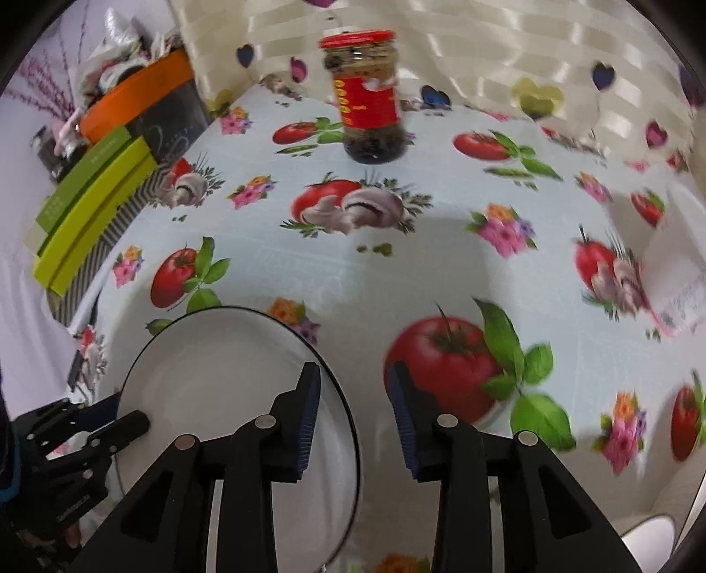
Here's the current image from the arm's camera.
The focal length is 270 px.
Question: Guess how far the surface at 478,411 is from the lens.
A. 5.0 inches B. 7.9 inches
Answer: A. 5.0 inches

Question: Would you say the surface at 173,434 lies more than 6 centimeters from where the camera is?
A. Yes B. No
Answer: A. Yes

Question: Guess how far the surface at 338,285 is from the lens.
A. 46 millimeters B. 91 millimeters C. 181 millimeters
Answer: C. 181 millimeters

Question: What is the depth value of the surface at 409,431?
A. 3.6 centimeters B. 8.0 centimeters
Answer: B. 8.0 centimeters

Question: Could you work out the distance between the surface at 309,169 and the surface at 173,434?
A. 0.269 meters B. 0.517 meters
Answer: A. 0.269 meters

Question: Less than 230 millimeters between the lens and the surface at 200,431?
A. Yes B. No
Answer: A. Yes

